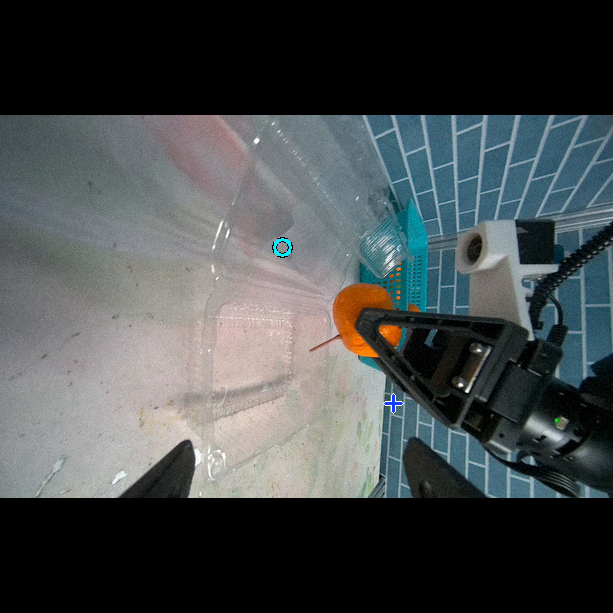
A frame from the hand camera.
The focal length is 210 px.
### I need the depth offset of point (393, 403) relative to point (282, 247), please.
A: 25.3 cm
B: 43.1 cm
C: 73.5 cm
B

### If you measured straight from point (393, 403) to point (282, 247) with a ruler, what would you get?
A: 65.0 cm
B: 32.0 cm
A

